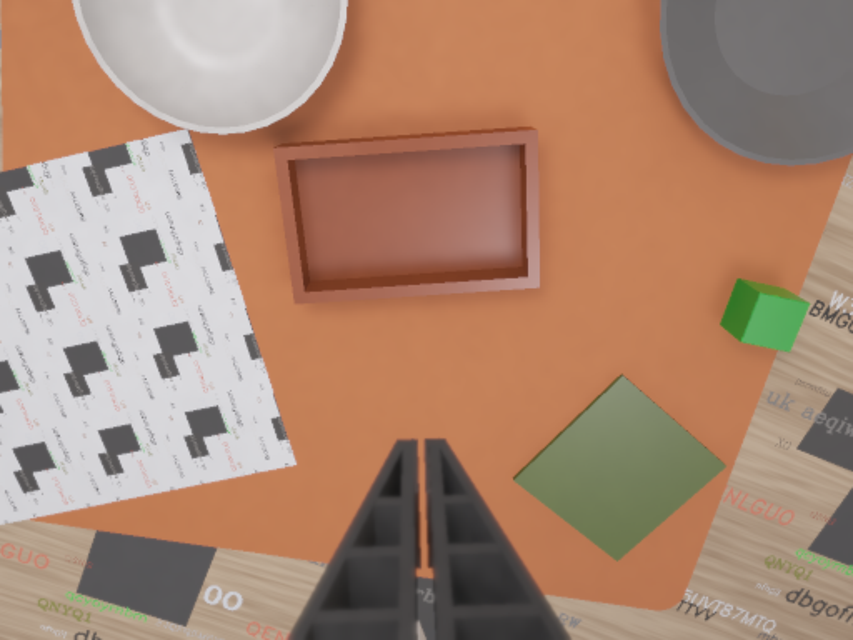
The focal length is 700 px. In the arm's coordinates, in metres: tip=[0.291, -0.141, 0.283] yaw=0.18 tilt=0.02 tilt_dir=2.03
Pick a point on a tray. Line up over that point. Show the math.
Tray: at (410, 214)
Where the gripper would land: (416, 213)
Error right in the picture ~ -0.003 m
Error up in the picture ~ 0.000 m
Picture right, in the arm's axes = (cos(yaw), sin(yaw)) = (cos(0.18), sin(0.18)) = (0.984, 0.179)
Picture up, in the arm's axes = (-sin(yaw), cos(yaw)) = (-0.179, 0.984)
Move = error right * picture right + error up * picture up = -0.003 * (0.984, 0.179) + 0.000 * (-0.179, 0.984) = (-0.003, -0.001) m
Target = tip + move = (0.291, -0.141) + (-0.003, -0.001) = (0.288, -0.142) m
Distance to move = sqrt((-0.003)**2 + (-0.001)**2) = 0.003 m
Already lined up (within 0.02 m)? 0.003 < 0.02, so yes
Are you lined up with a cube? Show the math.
Cube: at (763, 315)
Where the gripper would land: (416, 213)
Error right in the picture ~ 0.188 m
Error up in the picture ~ -0.056 m
Picture right, in the arm's axes = (cos(yaw), sin(yaw)) = (cos(0.18), sin(0.18)) = (0.984, 0.179)
Picture up, in the arm's axes = (-sin(yaw), cos(yaw)) = (-0.179, 0.984)
Move = error right * picture right + error up * picture up = 0.188 * (0.984, 0.179) + (-0.056) * (-0.179, 0.984) = (0.195, -0.021) m
Target = tip + move = (0.291, -0.141) + (0.195, -0.021) = (0.486, -0.162) m
Distance to move = sqrt(0.195**2 + (-0.021)**2) = 0.196 m
Lined up (within 0.02 m)? 0.196 >= 0.02, so no
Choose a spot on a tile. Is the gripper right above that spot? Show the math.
Tile: at (618, 469)
Where the gripper would land: (416, 213)
Error right in the picture ~ 0.124 m
Error up in the picture ~ -0.165 m
Picture right, in the arm's axes = (cos(yaw), sin(yaw)) = (cos(0.18), sin(0.18)) = (0.984, 0.179)
Picture up, in the arm's axes = (-sin(yaw), cos(yaw)) = (-0.179, 0.984)
Move = error right * picture right + error up * picture up = 0.124 * (0.984, 0.179) + (-0.165) * (-0.179, 0.984) = (0.152, -0.140) m
Target = tip + move = (0.291, -0.141) + (0.152, -0.140) = (0.443, -0.281) m
Distance to move = sqrt(0.152**2 + (-0.140)**2) = 0.207 m
Lined up (within 0.02 m)? 0.207 >= 0.02, so no
